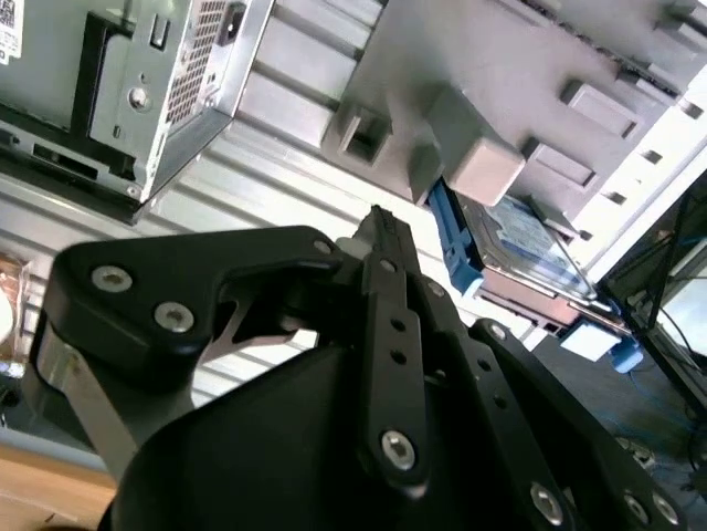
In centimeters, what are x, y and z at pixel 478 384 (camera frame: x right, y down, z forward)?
(2.5, 2.4, 8.5)

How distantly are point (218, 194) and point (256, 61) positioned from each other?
0.113 metres

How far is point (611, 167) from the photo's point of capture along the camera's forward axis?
339 mm

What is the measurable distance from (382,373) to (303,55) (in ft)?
0.953

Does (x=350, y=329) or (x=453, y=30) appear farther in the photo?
(x=453, y=30)

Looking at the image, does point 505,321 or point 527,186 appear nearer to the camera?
point 527,186

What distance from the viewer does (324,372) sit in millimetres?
82

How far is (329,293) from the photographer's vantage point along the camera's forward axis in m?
0.110

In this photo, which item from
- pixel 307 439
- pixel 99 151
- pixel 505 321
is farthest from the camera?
pixel 505 321

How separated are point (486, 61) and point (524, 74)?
0.029 meters

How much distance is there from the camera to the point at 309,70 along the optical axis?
31.6 cm

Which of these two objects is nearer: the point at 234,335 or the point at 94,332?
the point at 94,332

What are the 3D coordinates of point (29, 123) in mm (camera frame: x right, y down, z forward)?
(-134, -58, 180)

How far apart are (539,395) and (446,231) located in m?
0.174

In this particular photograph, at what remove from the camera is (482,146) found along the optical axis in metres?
0.197

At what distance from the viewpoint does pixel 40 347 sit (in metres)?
0.080

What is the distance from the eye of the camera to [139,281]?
7.7 centimetres

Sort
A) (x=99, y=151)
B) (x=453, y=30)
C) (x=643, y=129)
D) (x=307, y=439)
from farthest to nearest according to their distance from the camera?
(x=643, y=129) > (x=453, y=30) > (x=99, y=151) > (x=307, y=439)

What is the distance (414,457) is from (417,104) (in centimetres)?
29.9

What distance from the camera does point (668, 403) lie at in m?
1.621

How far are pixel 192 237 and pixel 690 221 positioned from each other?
4.920 feet

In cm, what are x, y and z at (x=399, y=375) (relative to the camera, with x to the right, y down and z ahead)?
(0.8, 2.0, 7.9)

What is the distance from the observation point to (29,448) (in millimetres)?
711
